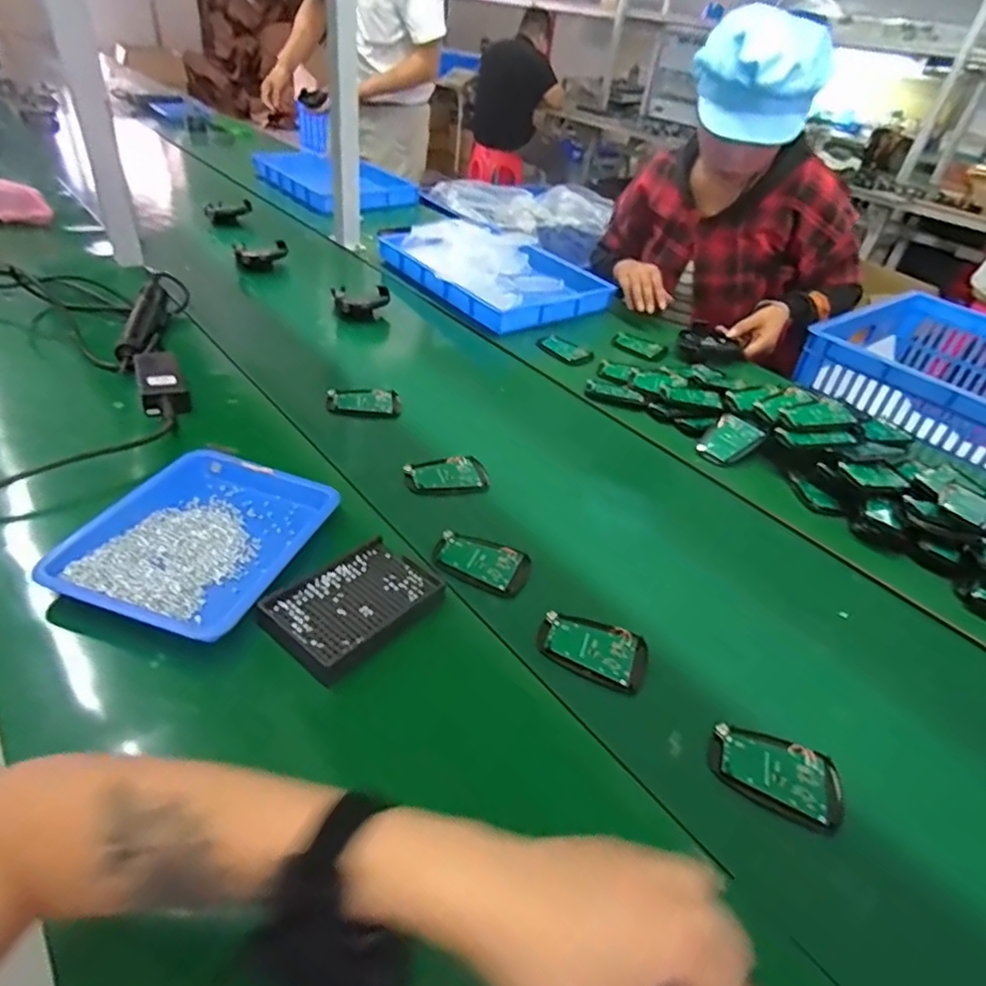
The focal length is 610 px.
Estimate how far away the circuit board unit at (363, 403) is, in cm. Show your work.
Edge pixels: (326, 401), (401, 404)
Actual span: about 10.2 cm
Span in pixels = sqrt((401 - 326)^2 + (404 - 401)^2) = 75 px
Depth = focal length * actual span / span in pixels = 610 * 10.2 / 75 = 83.0 cm
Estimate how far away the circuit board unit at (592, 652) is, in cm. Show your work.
Edge pixels: (539, 629), (645, 670)
Actual span: about 10.2 cm
Span in pixels = sqrt((645 - 539)^2 + (670 - 629)^2) = 114 px
Depth = focal length * actual span / span in pixels = 610 * 10.2 / 114 = 54.6 cm
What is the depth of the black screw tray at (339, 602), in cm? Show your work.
Edge pixels: (286, 651), (410, 559)
Actual span: about 13.5 cm
Span in pixels = sqrt((410 - 286)^2 + (651 - 559)^2) = 154 px
Depth = focal length * actual span / span in pixels = 610 * 13.5 / 154 = 53.5 cm
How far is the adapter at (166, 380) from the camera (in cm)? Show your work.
Edge pixels: (157, 351), (173, 415)
Actual span: about 8.4 cm
Span in pixels = sqrt((173 - 157)^2 + (415 - 351)^2) = 66 px
Depth = focal length * actual span / span in pixels = 610 * 8.4 / 66 = 77.6 cm
